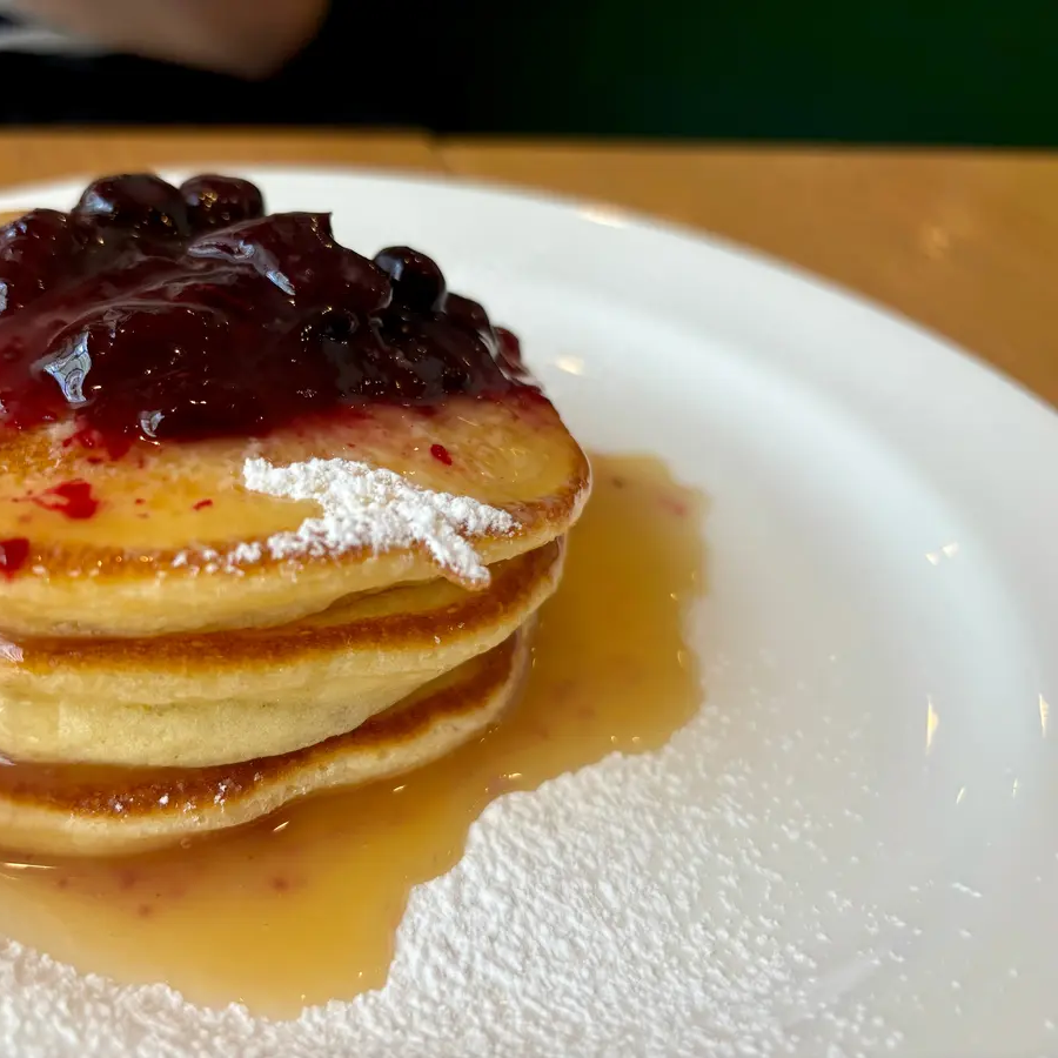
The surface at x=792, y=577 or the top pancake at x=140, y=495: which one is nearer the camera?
The top pancake at x=140, y=495
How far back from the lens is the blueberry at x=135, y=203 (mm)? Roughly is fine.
~219 mm
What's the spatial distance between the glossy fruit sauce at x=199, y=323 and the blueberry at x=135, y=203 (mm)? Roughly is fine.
~32 mm
